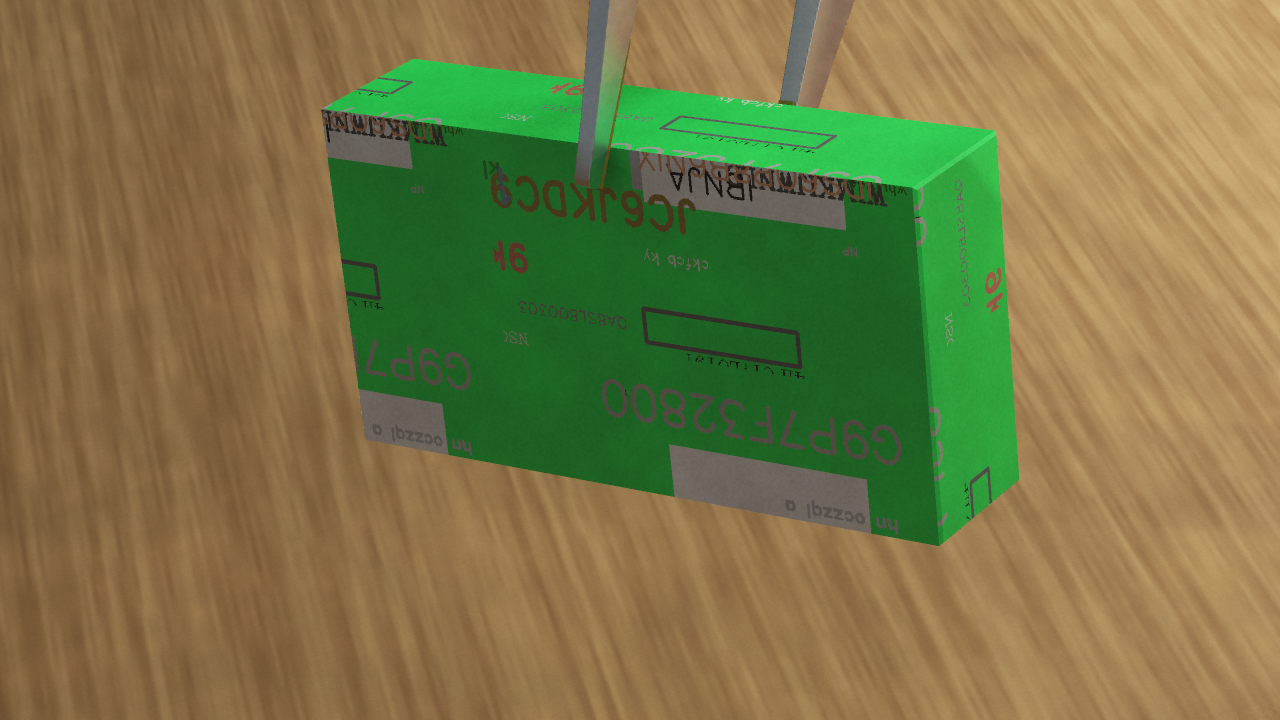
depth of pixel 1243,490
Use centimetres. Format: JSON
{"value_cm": 130.9}

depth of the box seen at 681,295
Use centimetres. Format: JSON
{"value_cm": 98.8}

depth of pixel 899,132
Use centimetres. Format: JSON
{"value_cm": 97.3}

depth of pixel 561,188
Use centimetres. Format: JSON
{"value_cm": 99.6}

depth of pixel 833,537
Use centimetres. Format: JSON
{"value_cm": 130.0}

